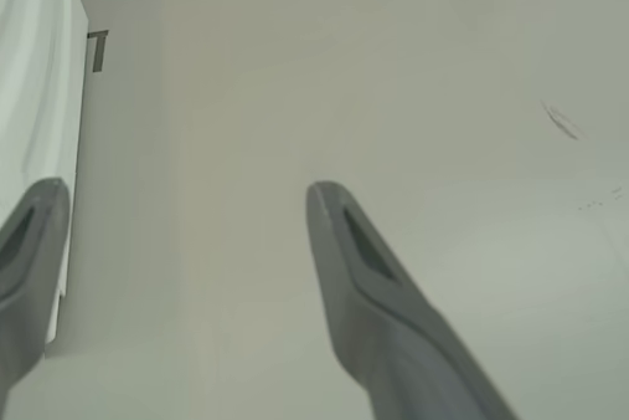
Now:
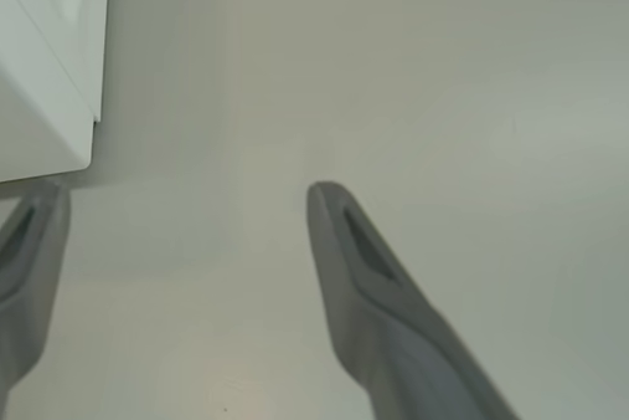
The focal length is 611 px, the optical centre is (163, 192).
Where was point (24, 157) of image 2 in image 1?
out of view
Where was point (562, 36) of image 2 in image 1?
[463, 225]
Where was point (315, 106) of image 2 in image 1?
[257, 283]
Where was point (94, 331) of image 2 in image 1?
out of view
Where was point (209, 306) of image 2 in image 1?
out of view
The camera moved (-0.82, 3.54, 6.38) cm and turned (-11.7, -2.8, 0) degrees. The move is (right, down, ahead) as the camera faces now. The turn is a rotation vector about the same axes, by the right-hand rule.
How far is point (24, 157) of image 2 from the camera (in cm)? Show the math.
Same point in image 1: out of view, so can't triangulate
Depth by eye ≈ 41.2 cm
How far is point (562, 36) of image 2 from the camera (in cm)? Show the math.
Same point in image 1: (463, 225)
Lens distortion: too large to triangulate
Depth by eye ≈ 42.5 cm
